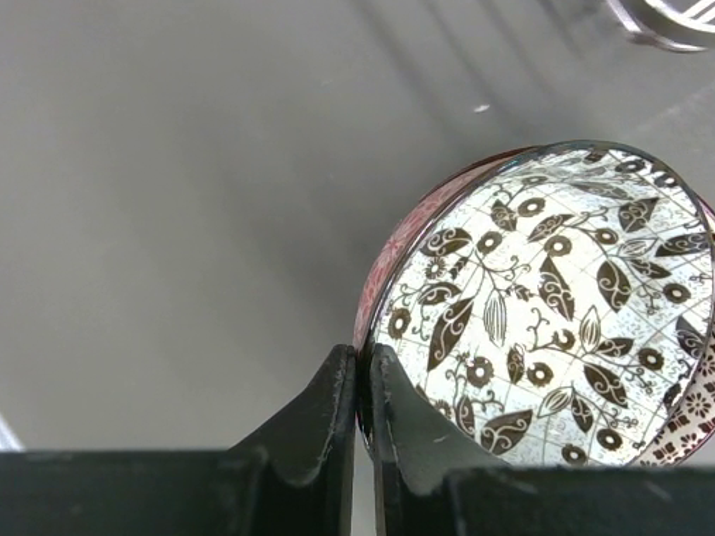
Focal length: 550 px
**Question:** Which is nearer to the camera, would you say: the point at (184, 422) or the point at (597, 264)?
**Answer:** It looks like the point at (597, 264) is nearer.

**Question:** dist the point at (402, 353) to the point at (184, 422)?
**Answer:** Somewhere around 0.170 metres.

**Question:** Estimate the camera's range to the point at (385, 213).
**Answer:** About 0.240 metres.

